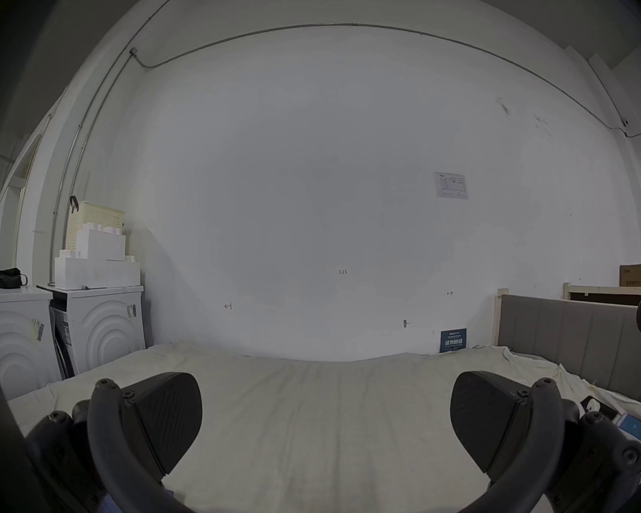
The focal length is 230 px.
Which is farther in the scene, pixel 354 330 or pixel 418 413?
pixel 354 330

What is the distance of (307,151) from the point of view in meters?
1.255

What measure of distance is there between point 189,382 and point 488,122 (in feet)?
6.618

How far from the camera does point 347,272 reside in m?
1.184

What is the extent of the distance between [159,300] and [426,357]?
64.81 inches

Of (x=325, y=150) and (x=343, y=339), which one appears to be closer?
(x=343, y=339)

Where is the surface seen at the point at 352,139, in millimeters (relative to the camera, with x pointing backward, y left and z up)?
(-1244, -189, 702)

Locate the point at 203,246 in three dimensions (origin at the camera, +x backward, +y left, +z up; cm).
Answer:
(-124.9, 70.4, 6.0)

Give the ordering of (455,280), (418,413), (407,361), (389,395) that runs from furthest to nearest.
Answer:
(455,280)
(407,361)
(389,395)
(418,413)

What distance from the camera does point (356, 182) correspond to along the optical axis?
1.220 meters

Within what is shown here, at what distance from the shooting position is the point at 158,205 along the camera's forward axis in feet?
4.261

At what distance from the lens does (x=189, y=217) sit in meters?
1.271

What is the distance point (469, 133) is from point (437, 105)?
0.295m

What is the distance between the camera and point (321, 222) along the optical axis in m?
1.214

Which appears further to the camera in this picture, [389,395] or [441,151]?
[441,151]

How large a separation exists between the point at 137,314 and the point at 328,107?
5.828 ft

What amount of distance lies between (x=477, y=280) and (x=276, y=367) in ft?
3.956

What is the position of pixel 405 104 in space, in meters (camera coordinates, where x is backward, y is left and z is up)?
(-1.243, -0.563, 1.030)

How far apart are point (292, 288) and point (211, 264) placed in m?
0.505

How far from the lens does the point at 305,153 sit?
1255 millimetres

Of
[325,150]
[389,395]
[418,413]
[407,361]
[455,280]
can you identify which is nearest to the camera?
[418,413]

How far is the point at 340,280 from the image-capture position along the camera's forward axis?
118.2 cm

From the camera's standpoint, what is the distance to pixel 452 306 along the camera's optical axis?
112.7 centimetres
